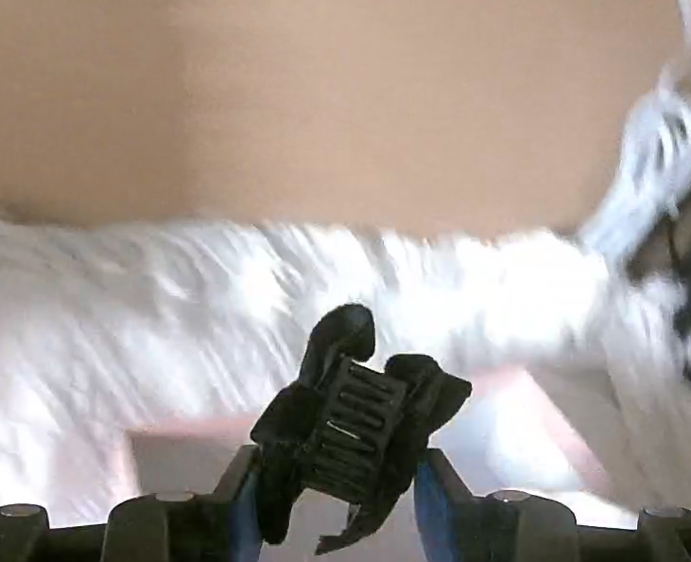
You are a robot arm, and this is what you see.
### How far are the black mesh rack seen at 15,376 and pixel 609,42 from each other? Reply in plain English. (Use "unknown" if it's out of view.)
unknown

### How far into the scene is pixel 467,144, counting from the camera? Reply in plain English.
Measured from the camera, pixel 467,144 is 38.0 cm away.

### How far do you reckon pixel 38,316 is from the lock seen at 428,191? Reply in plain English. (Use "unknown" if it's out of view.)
unknown

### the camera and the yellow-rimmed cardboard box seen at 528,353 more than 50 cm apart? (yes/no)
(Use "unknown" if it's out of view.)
unknown

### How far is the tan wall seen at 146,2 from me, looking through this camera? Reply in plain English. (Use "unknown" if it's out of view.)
Looking through the camera, the tan wall seen at 146,2 is about 28.0 cm away.

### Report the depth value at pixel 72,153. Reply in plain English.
In this image, the depth of pixel 72,153 is roughly 30.6 cm.

